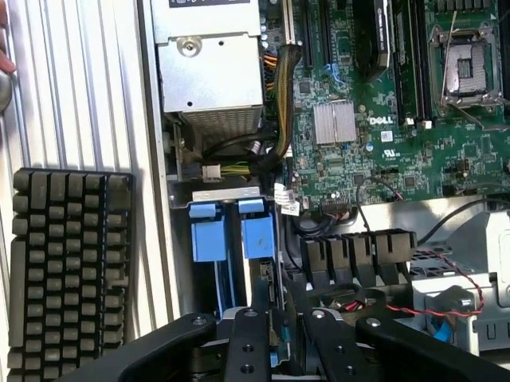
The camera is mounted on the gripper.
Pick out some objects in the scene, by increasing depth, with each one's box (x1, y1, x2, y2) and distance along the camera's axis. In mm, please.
- silver power supply: [151, 0, 263, 146], 197 mm
- blue plastic drive bracket: [189, 203, 227, 262], 210 mm
- blue plastic drive bracket: [238, 199, 276, 259], 211 mm
- black keyboard: [7, 169, 134, 382], 331 mm
- silver heatsink: [313, 101, 357, 145], 341 mm
- green motherboard: [292, 0, 510, 210], 353 mm

